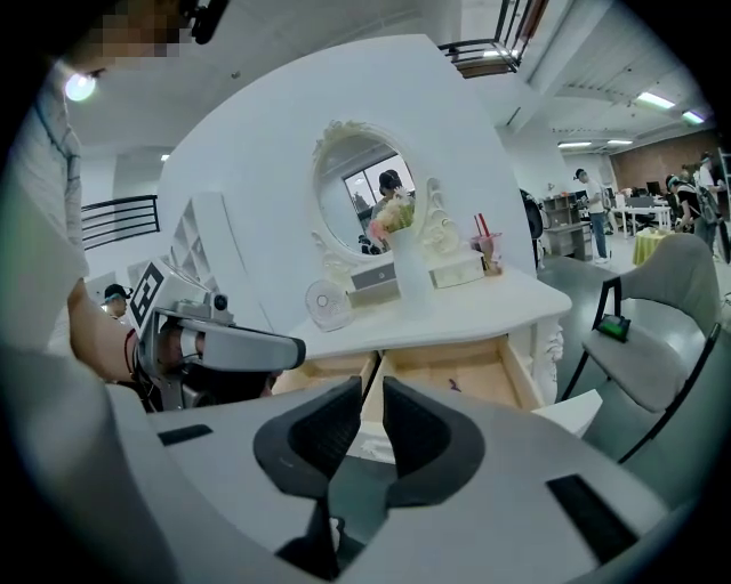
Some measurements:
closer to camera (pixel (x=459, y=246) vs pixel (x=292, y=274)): Pixel (x=459, y=246).
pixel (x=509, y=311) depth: 0.32m.
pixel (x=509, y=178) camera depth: 0.50m.
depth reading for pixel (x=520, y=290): 0.38m.
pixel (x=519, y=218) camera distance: 0.54m.
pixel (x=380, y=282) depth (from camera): 0.64m.
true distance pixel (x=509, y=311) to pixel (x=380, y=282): 0.42m.
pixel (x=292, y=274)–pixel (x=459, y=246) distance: 0.89m.
